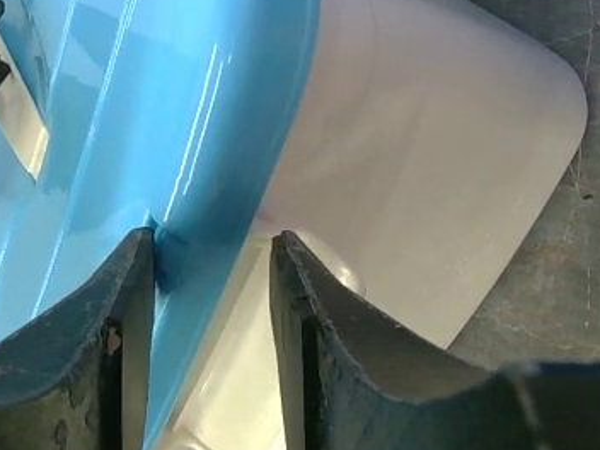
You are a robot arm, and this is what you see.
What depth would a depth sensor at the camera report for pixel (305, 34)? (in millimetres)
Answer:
130 mm
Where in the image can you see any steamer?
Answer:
can't see any steamer
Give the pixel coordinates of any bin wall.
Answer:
(413, 184)
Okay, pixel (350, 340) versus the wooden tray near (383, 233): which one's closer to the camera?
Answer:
not in this picture
